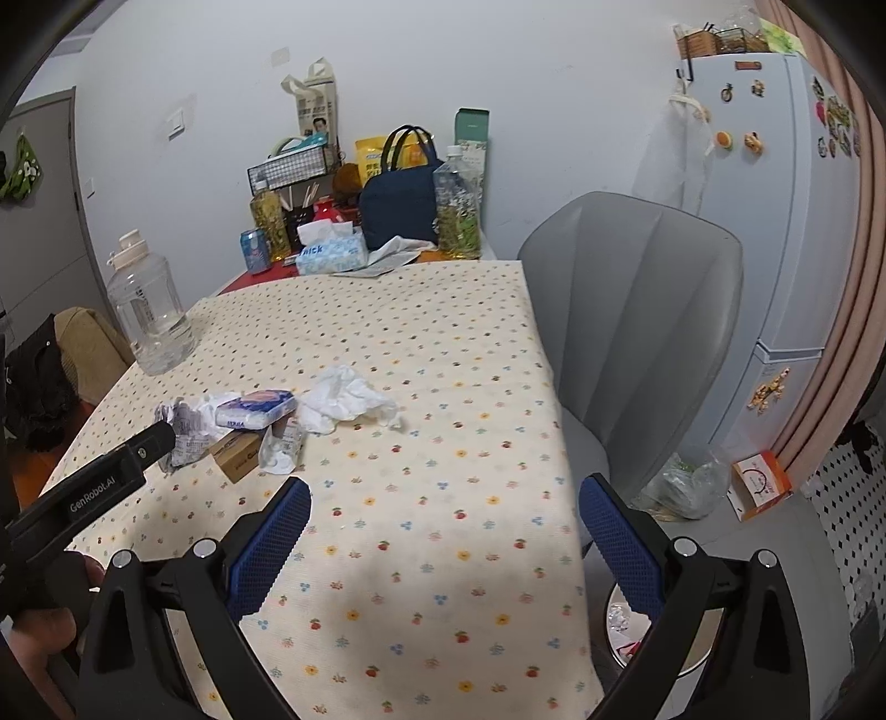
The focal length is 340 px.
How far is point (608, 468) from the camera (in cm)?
57.6
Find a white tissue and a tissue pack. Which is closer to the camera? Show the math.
White tissue: pixel (339, 396), depth ≈ 28.6 cm
Tissue pack: pixel (336, 253), depth ≈ 60.7 cm
Compare the depths: 28.6 < 60.7
Closer: white tissue
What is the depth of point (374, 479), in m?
0.252
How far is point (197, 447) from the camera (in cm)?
26.0
